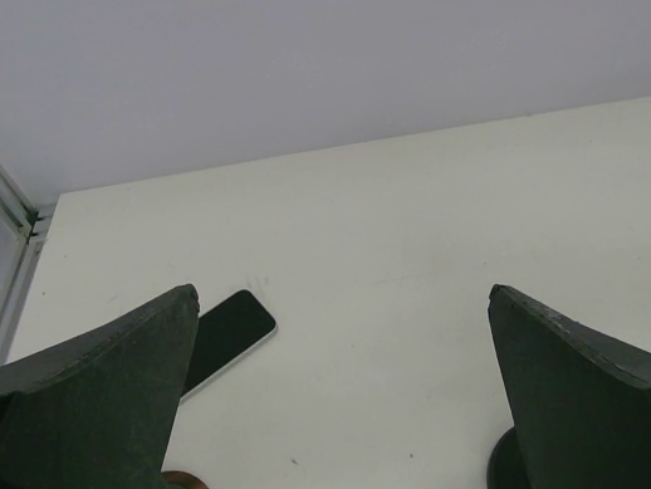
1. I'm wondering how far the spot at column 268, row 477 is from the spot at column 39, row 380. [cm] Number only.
39.2
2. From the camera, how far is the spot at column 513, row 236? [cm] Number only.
57.4
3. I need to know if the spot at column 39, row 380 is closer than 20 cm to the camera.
yes
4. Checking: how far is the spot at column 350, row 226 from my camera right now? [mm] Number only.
613
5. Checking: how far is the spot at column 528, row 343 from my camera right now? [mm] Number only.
114
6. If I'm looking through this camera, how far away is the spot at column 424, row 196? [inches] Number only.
24.9
